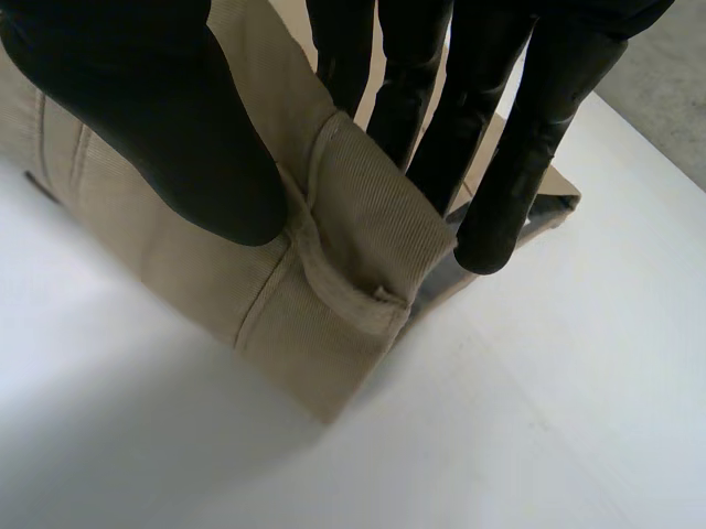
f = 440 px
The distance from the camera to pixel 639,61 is 57.4 cm.
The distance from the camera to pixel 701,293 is 36.7 cm.
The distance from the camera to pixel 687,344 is 30.2 cm.
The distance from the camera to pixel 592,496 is 19.1 cm.
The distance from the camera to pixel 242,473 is 14.1 cm.
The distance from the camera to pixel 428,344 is 20.1 cm.
